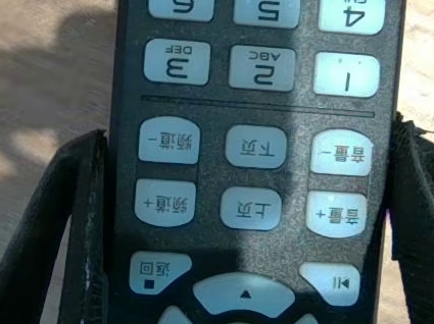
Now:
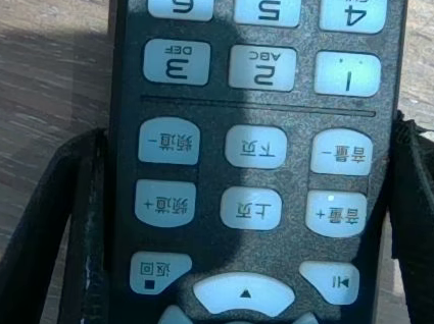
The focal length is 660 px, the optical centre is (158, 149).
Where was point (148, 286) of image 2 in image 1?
moved
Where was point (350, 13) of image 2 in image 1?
moved
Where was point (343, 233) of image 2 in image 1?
moved
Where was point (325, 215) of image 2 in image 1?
moved
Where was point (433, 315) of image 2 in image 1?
on the gripper
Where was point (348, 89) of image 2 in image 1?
moved
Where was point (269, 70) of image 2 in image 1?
moved
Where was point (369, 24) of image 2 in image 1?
moved
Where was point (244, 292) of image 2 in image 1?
moved
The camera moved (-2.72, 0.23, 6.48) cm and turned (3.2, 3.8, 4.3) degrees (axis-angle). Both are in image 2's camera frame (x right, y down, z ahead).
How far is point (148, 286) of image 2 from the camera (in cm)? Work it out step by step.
In image 1: it moved, so can't triangulate
Estimated depth ≈ 11.1 cm
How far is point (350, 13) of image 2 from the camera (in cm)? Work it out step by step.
In image 1: it moved, so can't triangulate
Estimated depth ≈ 10.9 cm
